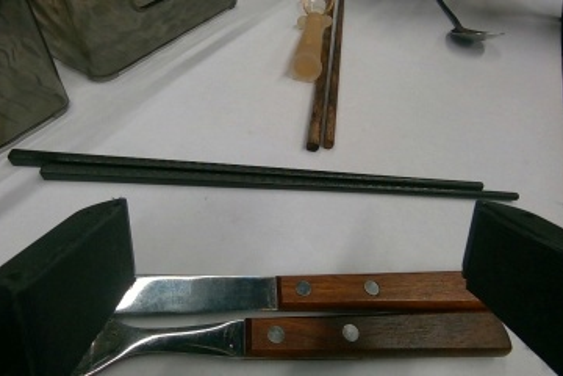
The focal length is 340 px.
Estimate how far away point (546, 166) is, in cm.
20.3
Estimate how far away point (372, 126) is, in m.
0.208
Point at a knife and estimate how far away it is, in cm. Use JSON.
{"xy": [388, 292], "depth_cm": 13.0}
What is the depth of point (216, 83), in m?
0.217
